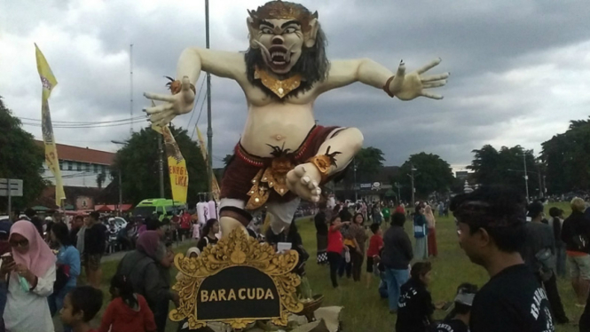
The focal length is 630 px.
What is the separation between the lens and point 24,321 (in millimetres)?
3939

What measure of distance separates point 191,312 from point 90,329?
879 mm

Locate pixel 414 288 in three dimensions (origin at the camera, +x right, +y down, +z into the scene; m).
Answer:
(0.85, 0.87, 4.48)

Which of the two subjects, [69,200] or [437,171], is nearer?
[69,200]

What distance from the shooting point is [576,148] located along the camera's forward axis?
5450cm

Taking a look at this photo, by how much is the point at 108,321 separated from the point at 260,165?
1407 millimetres

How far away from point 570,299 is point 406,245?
240cm

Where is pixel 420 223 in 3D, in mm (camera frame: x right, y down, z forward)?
(2367, 1083, 11922)

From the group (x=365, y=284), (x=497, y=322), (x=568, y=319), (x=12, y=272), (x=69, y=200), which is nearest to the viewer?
(x=497, y=322)

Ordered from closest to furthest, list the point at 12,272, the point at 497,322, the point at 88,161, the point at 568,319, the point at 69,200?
the point at 497,322 < the point at 12,272 < the point at 568,319 < the point at 69,200 < the point at 88,161

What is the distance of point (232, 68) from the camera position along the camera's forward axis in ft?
14.6

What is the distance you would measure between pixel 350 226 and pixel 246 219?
19.1ft

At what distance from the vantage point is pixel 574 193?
5959cm

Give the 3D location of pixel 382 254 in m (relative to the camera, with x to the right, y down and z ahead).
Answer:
(1.05, 1.05, 7.53)

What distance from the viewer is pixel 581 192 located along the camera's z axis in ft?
182

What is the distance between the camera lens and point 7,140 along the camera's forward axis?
1038 inches

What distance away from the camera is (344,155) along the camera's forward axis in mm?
4066

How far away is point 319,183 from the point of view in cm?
388

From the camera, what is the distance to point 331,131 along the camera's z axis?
426cm

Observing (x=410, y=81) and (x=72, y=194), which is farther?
(x=72, y=194)

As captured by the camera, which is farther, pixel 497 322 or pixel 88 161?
pixel 88 161

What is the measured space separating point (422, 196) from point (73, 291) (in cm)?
6156

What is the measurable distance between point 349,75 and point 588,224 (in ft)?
12.6
